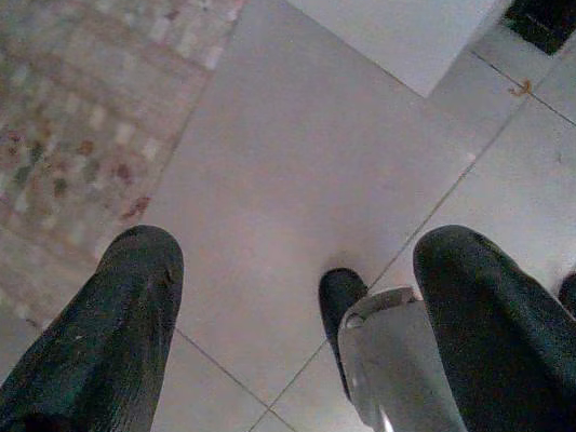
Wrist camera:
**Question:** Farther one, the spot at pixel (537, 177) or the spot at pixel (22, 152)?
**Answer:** spot at pixel (22, 152)

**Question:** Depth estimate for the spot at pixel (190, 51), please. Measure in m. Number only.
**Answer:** 0.637

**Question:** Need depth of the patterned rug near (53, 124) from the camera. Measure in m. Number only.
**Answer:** 0.666

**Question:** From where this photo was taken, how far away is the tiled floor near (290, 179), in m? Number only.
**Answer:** 0.620

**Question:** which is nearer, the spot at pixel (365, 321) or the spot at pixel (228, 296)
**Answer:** spot at pixel (365, 321)

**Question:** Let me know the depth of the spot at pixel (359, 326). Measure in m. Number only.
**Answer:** 0.277

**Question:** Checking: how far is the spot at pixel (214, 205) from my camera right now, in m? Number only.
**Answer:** 0.634

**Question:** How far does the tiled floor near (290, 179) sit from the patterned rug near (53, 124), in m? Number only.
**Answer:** 0.379

